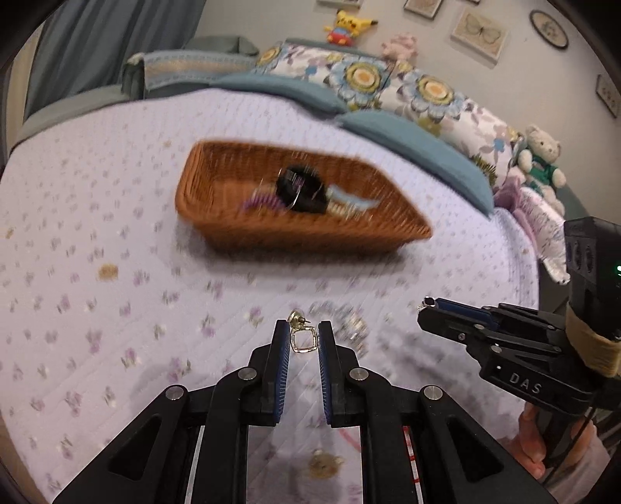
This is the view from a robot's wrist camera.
(1) How far off is the surface at 458,340 from the surface at 117,285?
Solution: In the real scene, the surface at 117,285 and the surface at 458,340 are separated by 26.5 centimeters, point to point.
(2) Estimate how far from the lens the surface at 458,340 is.
Solution: The camera is separated from the surface at 458,340 by 13.3 centimeters.
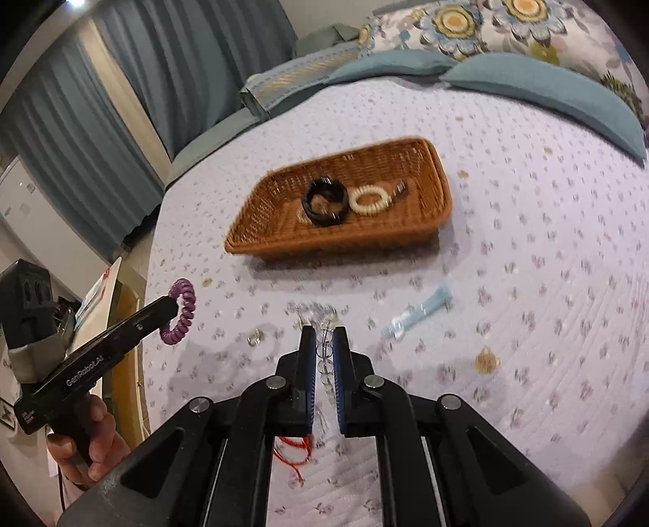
(3) How far off is the surface at 181,444 from the surface at 304,250?
Solution: In the real scene, the surface at 304,250 and the surface at 181,444 are separated by 27.0 centimeters, point to point.
(4) Estimate how far from the lens the surface at 304,250 is.
Solution: The camera is separated from the surface at 304,250 by 30.5 centimeters.
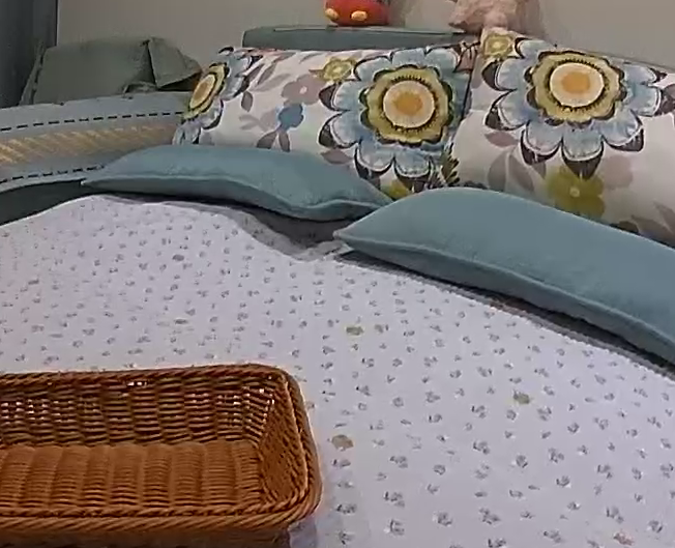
(5) How far off is the surface at 43,518 from the surface at 426,105?
Solution: In the real scene, the surface at 426,105 and the surface at 43,518 are separated by 104.2 centimeters, point to point.
(6) Estimate how far from the lens the surface at 495,296 is.
Solution: The camera is separated from the surface at 495,296 by 88.3 centimeters.
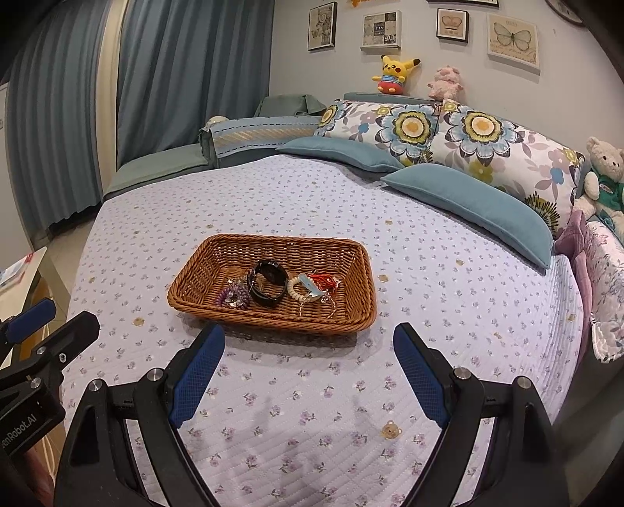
(7) How far off is the surface at 240,313 from the surface at 123,196?
Solution: In the real scene, the surface at 123,196 and the surface at 240,313 are separated by 94.3 centimeters, point to point.
(8) Estimate how far from the lens the surface at 123,196 is.
Solution: The camera is separated from the surface at 123,196 by 77.8 centimeters.
